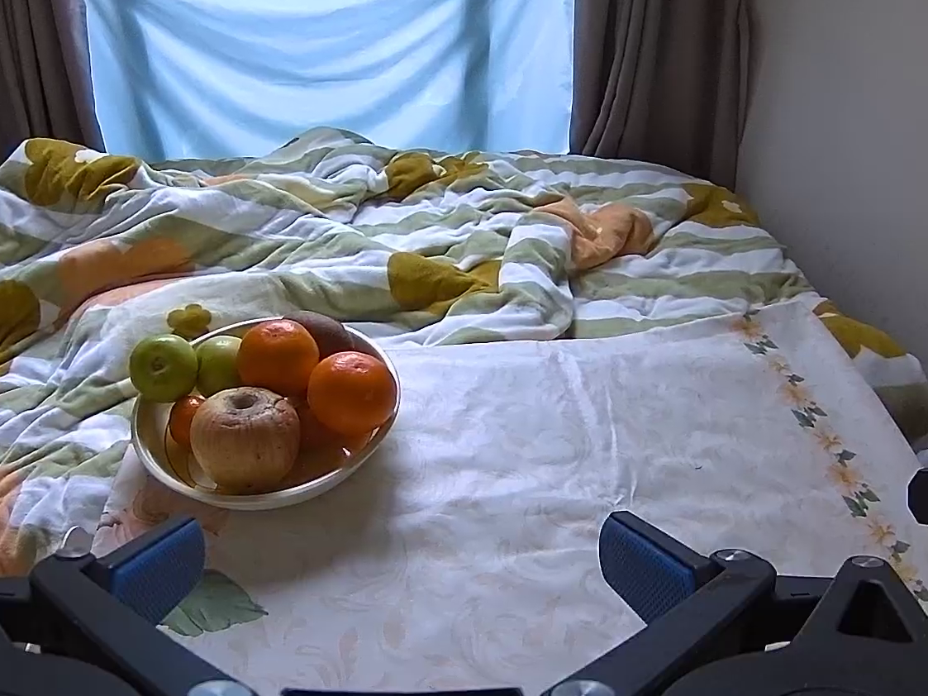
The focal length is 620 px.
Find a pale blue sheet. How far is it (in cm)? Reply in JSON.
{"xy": [430, 35], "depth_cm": 140.0}
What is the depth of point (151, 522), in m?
0.385
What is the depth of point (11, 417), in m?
0.737
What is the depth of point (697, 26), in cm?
120.3
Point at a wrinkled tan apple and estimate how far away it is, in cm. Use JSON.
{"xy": [242, 430], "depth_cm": 35.9}
